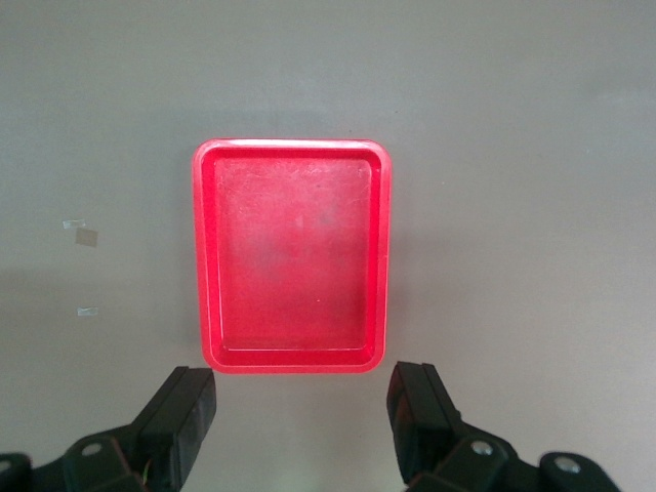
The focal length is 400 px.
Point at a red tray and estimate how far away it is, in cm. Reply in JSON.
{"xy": [292, 212], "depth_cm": 56.3}
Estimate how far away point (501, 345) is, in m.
0.61
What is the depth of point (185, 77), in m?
0.53
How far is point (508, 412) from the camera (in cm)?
63.3
